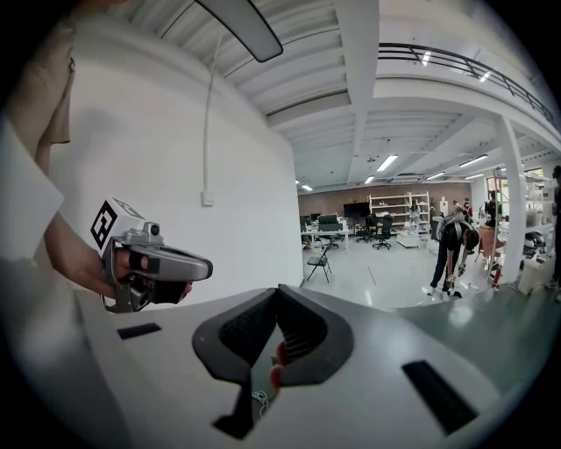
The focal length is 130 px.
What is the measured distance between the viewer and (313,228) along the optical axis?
4629mm

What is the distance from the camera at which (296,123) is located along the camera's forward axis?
1712 millimetres

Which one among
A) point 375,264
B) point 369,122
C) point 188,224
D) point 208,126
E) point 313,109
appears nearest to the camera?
point 188,224

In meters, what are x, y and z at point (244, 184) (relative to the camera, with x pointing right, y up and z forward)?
(-0.344, 0.348, 1.176)

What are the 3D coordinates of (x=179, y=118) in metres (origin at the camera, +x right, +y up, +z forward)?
(-0.649, 0.658, 0.585)

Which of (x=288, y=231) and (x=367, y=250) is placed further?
(x=367, y=250)

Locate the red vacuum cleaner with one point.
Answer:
(278,369)

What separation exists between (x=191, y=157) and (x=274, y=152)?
1.32 metres

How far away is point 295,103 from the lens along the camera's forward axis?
1384 mm

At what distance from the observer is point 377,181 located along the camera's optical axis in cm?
476.7

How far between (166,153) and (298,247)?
7.568ft

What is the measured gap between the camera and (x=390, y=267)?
8.663 feet

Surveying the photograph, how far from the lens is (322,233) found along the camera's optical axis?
170.32 inches

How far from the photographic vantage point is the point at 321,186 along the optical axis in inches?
213.74

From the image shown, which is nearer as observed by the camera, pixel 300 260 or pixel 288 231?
pixel 288 231

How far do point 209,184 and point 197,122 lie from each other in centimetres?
47.1

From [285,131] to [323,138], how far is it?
79.3 cm

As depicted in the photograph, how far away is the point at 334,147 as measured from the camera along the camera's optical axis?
8.839ft
